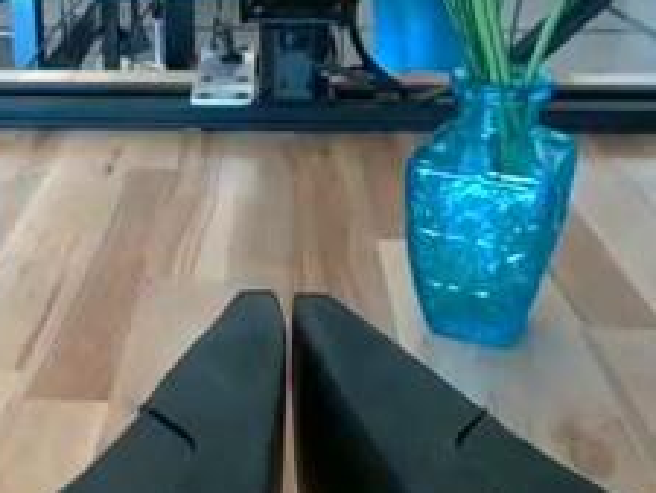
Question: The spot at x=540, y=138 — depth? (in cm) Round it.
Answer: 44 centimeters

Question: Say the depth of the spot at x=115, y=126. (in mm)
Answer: 760 millimeters

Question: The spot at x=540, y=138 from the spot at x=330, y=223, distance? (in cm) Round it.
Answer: 19 centimeters

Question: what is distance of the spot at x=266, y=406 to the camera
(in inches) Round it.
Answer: 3 inches

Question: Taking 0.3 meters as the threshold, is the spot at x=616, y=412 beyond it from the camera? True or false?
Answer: True

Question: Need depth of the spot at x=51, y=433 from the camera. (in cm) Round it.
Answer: 40 centimeters

